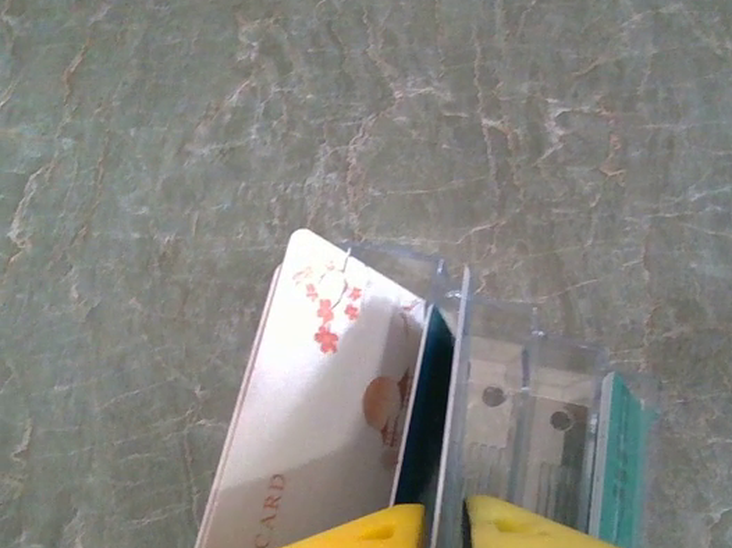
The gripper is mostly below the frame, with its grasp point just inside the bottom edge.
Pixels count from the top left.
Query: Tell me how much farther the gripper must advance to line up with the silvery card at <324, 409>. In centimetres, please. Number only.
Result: 2.5
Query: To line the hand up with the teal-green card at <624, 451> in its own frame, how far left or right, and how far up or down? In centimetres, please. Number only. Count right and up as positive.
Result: 5.8, -4.1
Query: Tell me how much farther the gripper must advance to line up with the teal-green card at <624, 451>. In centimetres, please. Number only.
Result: 7.2
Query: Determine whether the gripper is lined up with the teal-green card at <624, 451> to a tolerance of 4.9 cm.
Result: no
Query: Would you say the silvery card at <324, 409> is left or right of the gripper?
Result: left
